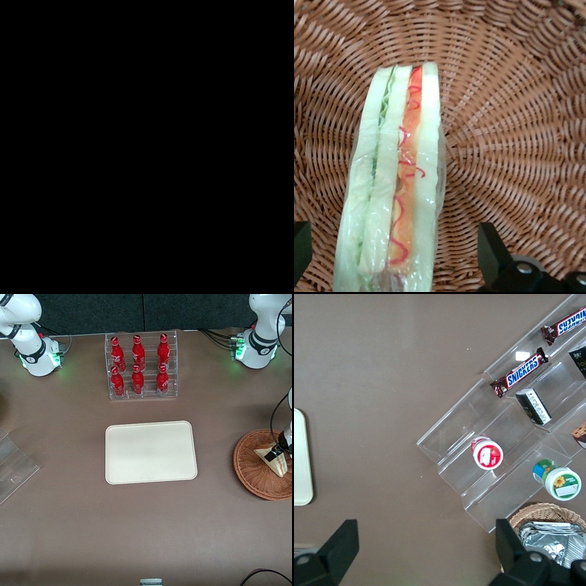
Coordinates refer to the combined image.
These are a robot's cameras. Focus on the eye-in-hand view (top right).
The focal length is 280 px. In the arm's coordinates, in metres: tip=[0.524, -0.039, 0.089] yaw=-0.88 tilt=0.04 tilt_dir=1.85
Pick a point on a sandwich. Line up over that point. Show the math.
Sandwich: pixel (394, 198)
Spot straight below the gripper: (396, 226)
Error right in the image ~ 0.001 m
Error up in the image ~ 0.022 m
Image right, in the arm's axes = (cos(yaw), sin(yaw)) = (cos(-0.88), sin(-0.88)) = (0.637, -0.771)
Image up, in the arm's axes = (-sin(yaw), cos(yaw)) = (0.771, 0.637)
Move = error right * image right + error up * image up = 0.001 * (0.637, -0.771) + 0.022 * (0.771, 0.637) = (0.018, 0.013) m
New position = tip + move = (0.524, -0.039) + (0.018, 0.013) = (0.542, -0.026) m
Length of the move = sqrt(0.018**2 + 0.013**2) = 0.022 m
Lined up before moving (within 0.02 m)? 0.022 >= 0.02, so no
